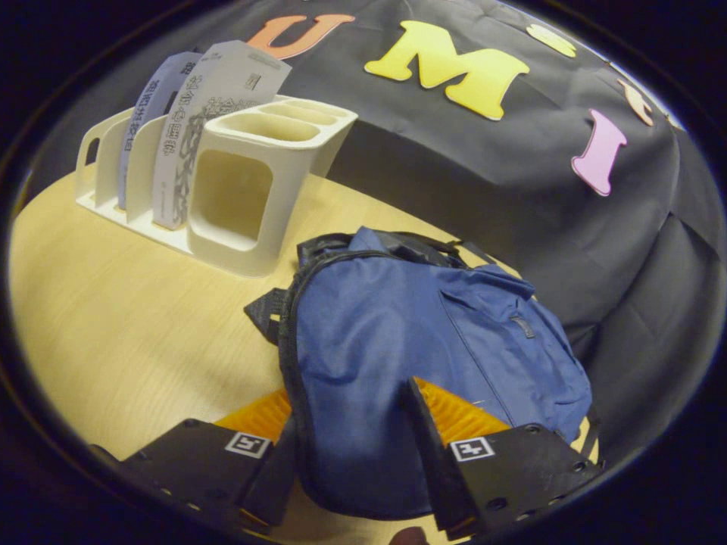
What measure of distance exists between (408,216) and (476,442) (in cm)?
63.4

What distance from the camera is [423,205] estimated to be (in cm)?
63.4

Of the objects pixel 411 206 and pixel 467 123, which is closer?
pixel 467 123

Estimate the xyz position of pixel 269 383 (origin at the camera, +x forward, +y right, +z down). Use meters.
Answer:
(0.169, -0.075, 0.098)

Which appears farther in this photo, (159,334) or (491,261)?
(491,261)

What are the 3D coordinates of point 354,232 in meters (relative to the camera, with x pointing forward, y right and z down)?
(0.436, -0.016, -0.082)

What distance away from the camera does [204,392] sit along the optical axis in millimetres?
141

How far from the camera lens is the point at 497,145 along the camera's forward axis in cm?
47.7

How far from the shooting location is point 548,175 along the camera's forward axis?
18.44 inches

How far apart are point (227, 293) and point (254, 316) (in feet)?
0.151

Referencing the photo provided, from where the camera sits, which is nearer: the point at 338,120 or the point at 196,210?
the point at 196,210

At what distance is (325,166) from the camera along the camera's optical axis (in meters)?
0.332

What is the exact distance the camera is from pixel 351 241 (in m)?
0.293

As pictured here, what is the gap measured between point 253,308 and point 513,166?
65.1cm

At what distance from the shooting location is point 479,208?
594mm

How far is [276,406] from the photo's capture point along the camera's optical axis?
0.098 m

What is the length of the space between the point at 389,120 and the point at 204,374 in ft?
2.150
